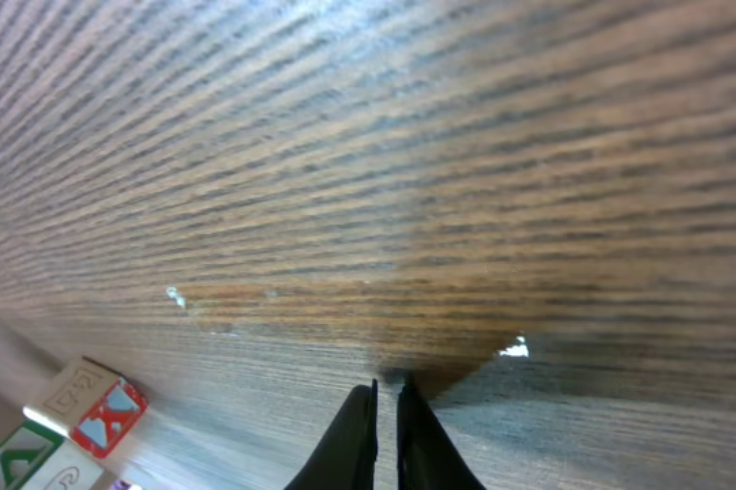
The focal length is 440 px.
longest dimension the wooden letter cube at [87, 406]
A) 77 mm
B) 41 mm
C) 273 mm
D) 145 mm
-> B
